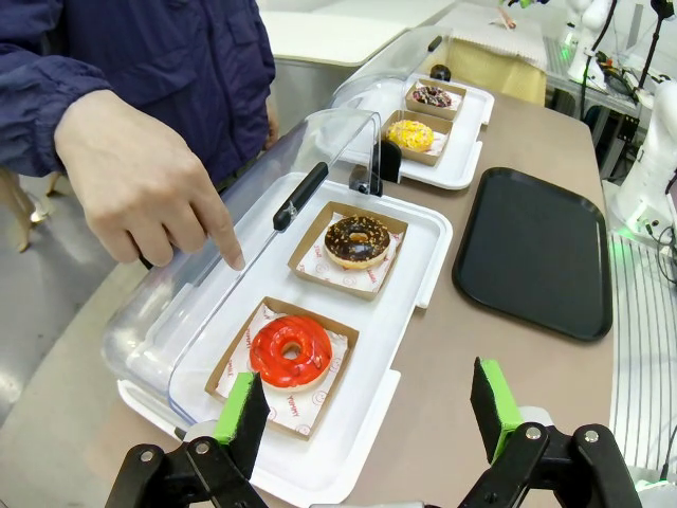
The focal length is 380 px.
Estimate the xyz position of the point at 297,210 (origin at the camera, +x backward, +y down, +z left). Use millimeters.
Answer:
(-336, -44, 36)

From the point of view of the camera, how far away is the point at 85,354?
4.596 ft

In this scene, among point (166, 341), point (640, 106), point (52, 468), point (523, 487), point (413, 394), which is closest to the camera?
point (523, 487)

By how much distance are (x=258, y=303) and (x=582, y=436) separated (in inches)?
16.62

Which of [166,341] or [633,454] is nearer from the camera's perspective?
[166,341]

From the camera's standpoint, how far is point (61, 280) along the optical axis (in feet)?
5.41

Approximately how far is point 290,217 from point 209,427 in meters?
0.24

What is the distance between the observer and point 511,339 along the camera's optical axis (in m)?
0.47

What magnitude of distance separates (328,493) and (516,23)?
2420 mm

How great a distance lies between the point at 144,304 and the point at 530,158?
0.78 meters

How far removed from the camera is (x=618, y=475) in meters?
0.06

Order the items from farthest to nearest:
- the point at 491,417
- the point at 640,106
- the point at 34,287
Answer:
the point at 34,287, the point at 640,106, the point at 491,417

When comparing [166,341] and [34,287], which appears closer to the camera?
[166,341]

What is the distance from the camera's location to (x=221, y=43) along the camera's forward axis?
540 millimetres

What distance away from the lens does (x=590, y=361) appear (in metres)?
0.44

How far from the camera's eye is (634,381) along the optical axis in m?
0.55

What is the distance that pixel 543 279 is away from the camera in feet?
1.76

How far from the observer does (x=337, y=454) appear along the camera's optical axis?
1.230ft

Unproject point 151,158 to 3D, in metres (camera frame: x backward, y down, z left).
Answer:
(-0.226, -0.067, 0.123)

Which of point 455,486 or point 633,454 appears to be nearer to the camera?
point 455,486

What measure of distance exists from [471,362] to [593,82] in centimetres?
173.8

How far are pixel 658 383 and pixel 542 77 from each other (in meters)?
1.36

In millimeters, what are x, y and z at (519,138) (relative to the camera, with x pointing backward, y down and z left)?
(-803, -286, -426)
